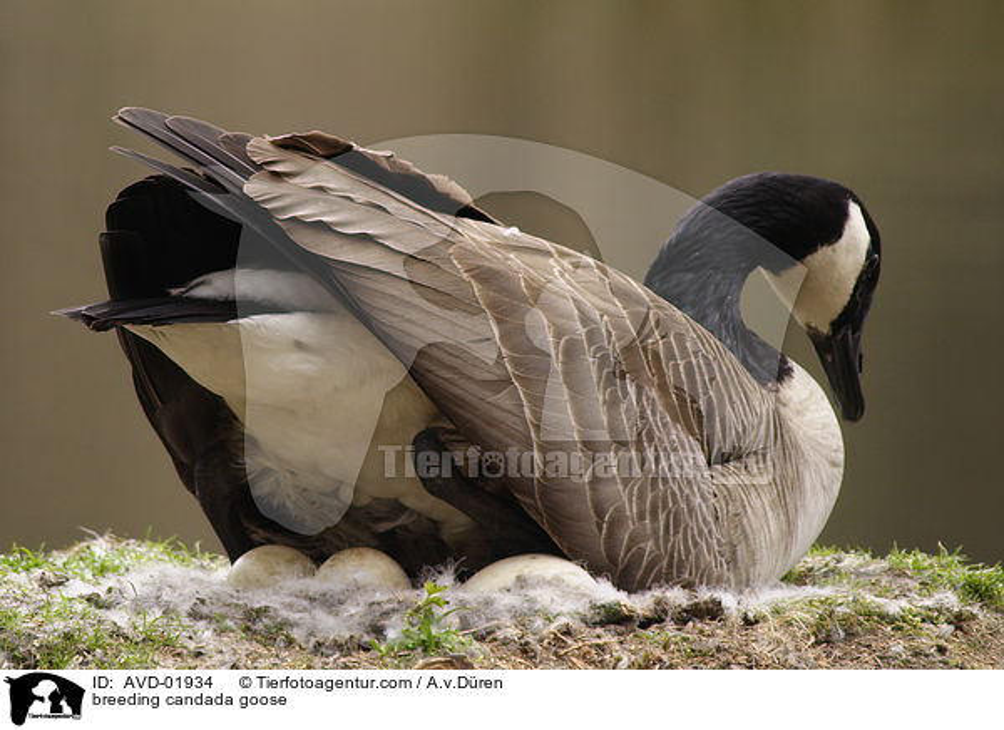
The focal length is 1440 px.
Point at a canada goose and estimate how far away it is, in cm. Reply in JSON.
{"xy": [479, 364], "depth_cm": 91.4}
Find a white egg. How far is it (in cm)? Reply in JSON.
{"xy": [527, 571], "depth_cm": 94.1}
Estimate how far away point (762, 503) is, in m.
1.09
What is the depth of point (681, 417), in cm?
101.5
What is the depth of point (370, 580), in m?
0.98
